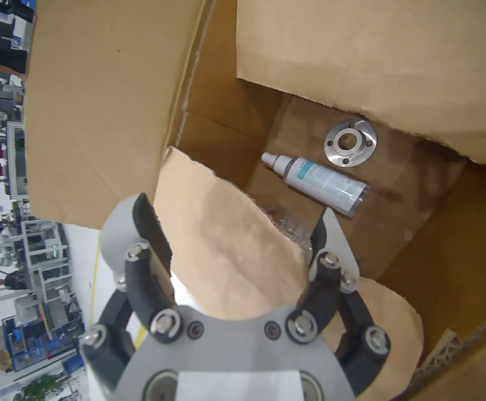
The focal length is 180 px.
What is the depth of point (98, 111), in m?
0.155
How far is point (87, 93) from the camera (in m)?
0.148
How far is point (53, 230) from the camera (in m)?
3.532
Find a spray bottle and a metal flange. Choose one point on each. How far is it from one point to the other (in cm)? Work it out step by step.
Spray bottle: pixel (319, 182), depth ~ 20.8 cm
Metal flange: pixel (349, 142), depth ~ 20.4 cm
Offset in the image plane ~ 5.7 cm
Depth offset = 20.8 - 20.4 = 0.4 cm
Total distance = sqrt(offset in the image plane**2 + depth offset**2) = sqrt(5.7**2 + 0.4**2) = 5.7 cm
